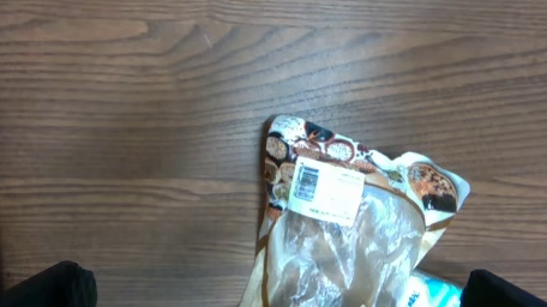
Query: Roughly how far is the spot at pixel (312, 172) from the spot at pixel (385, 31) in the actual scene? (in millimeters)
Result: A straight line from the spot at pixel (312, 172) to the spot at pixel (385, 31) would be 138 millimeters long.
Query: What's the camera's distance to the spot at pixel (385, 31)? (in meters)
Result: The depth of the spot at pixel (385, 31) is 0.317 meters.
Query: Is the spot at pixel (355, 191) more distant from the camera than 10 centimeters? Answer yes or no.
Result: Yes.
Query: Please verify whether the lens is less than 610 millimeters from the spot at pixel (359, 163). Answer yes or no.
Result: Yes.
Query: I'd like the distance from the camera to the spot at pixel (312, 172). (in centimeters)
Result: Along the camera's viewing axis, the spot at pixel (312, 172) is 27.1 centimeters out.
